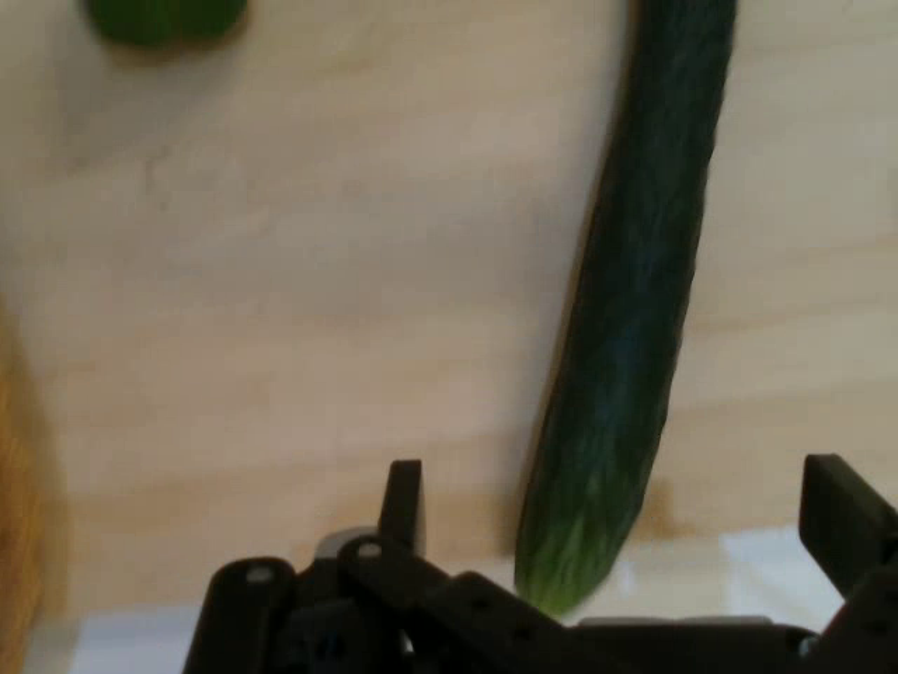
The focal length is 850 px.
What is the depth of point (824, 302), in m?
0.298
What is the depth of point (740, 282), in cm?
30.2
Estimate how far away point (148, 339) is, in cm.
32.2
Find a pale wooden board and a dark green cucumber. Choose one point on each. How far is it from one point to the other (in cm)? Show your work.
Pale wooden board: pixel (288, 246), depth ≈ 32.1 cm
Dark green cucumber: pixel (606, 413), depth ≈ 27.6 cm
Gap in the image plane ≈ 12.7 cm
Depth gap = 32.1 − 27.6 = 4.5 cm
Total distance = √(gap in the image plane² + depth gap²) = √(12.7² + 4.5²) = 13.5 cm
